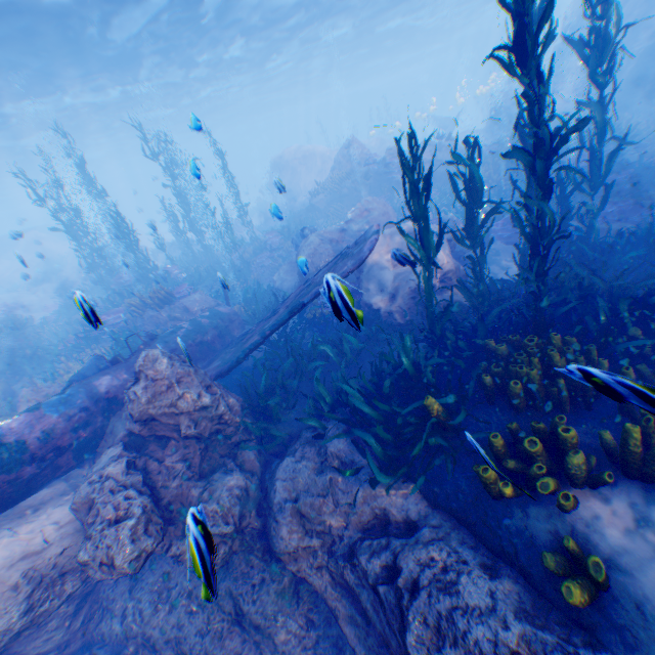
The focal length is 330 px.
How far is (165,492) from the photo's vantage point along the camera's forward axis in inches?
209

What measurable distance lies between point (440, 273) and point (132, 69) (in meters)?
26.3

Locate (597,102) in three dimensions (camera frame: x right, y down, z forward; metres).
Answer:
(5.26, -4.38, 6.38)

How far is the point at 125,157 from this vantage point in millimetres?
51500

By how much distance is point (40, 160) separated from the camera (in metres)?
36.6

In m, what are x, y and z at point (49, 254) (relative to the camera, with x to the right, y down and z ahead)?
(-28.40, -7.48, 33.47)

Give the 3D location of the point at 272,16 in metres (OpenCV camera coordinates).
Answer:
(-3.54, -20.10, 21.19)

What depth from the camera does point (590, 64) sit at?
20.0ft

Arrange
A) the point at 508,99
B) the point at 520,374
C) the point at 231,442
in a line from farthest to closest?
the point at 508,99 → the point at 231,442 → the point at 520,374

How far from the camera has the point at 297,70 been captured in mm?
35344

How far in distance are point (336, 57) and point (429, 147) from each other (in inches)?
1116

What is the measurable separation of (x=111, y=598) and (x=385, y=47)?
2003 inches

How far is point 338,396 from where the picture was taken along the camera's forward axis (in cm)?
600

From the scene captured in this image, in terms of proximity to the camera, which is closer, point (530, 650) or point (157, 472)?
point (530, 650)

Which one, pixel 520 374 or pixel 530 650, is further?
pixel 520 374

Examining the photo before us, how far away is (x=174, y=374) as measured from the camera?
18.4 ft

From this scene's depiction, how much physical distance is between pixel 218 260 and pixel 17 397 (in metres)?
10.8

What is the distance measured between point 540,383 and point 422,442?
1.75 metres

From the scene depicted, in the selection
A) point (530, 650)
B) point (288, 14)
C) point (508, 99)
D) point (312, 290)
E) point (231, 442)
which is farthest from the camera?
point (508, 99)

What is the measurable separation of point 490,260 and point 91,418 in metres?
11.8

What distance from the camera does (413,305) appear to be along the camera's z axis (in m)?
7.99

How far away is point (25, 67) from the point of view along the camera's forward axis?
17.4m
